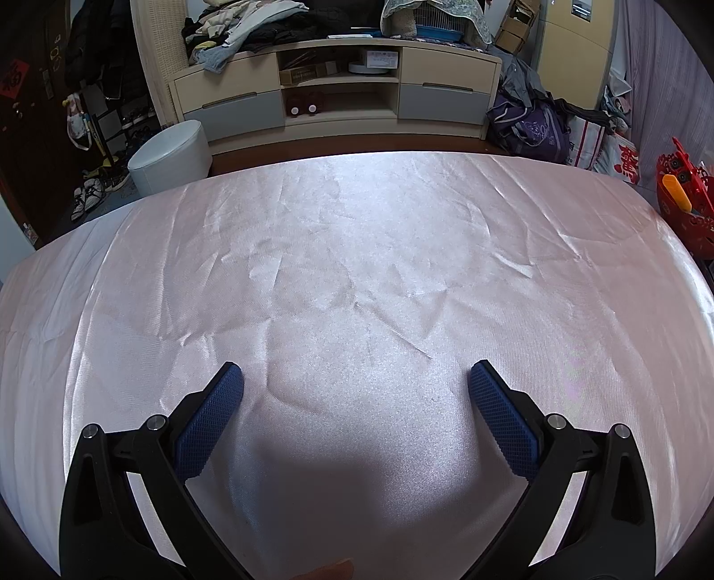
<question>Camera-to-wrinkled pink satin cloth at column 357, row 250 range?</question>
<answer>15.4 centimeters</answer>
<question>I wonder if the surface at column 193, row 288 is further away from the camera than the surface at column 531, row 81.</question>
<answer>No</answer>
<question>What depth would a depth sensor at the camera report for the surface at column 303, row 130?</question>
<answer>107.4 centimeters</answer>
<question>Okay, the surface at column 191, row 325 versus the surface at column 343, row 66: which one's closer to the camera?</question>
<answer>The surface at column 191, row 325</answer>
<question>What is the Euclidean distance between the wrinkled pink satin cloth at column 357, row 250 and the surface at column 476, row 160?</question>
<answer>16.8 centimeters</answer>
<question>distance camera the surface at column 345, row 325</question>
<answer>12.7 centimeters</answer>
